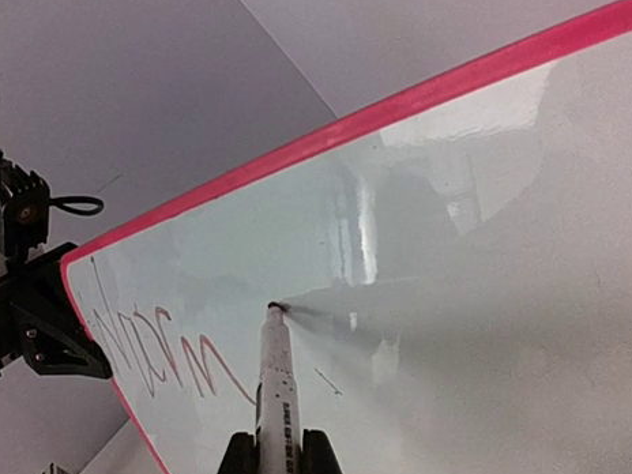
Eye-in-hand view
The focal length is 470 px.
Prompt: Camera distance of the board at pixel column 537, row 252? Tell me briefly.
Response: Around 3.9in.

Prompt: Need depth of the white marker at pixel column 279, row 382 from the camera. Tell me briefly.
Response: It's about 4.4in away.

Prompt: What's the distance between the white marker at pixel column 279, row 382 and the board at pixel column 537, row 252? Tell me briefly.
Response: Somewhere around 2.7in.

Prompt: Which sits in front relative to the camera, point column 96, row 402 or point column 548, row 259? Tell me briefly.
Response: Point column 548, row 259 is closer to the camera.

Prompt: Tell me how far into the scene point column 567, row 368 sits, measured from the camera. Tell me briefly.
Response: About 4.1in from the camera.

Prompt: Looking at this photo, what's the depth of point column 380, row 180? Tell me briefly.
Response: It's 4.4in away.

